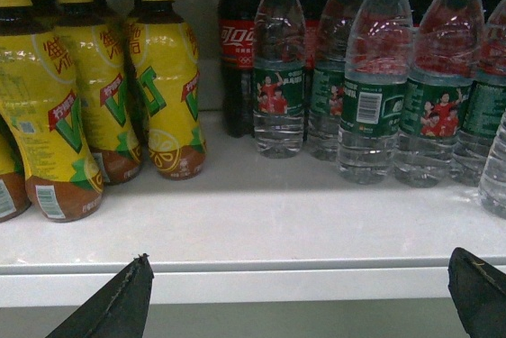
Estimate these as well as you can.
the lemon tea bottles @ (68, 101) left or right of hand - left
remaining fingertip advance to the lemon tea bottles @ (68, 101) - 22.3 centimetres
